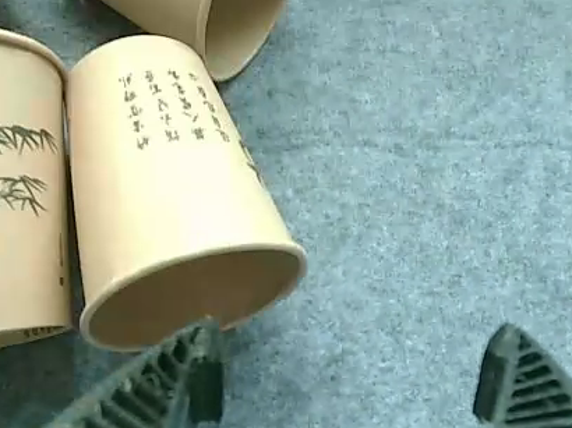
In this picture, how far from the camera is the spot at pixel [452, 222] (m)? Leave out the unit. 0.248
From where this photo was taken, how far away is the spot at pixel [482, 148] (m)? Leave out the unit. 0.259
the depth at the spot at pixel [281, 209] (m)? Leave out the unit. 0.237
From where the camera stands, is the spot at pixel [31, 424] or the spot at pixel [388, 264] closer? spot at pixel [31, 424]
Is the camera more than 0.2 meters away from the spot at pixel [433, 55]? yes
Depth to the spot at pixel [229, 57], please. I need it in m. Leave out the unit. 0.252
